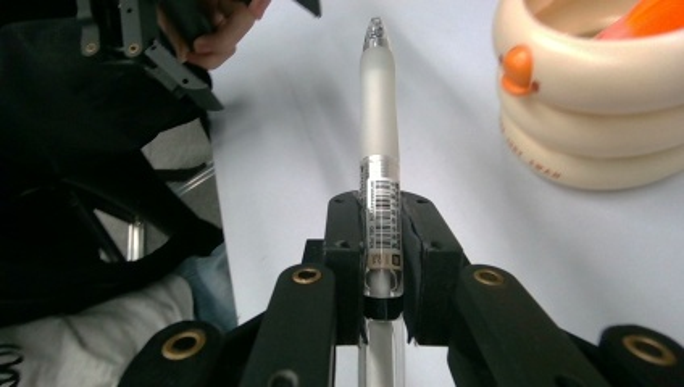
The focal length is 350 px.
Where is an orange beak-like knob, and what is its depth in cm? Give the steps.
Location: (518, 84)
Opposite edges: (518, 45), (518, 94)
Apparent span = 94 - 45 = 49 px
Real span ≈ 2.0 cm
Depth = focal length * real span / apparent span = 350 * 2.0 / 49 = 14.3 cm
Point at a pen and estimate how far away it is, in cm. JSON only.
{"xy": [378, 192], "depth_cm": 9.2}
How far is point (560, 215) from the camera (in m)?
0.20
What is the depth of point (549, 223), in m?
0.20
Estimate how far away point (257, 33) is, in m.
0.46
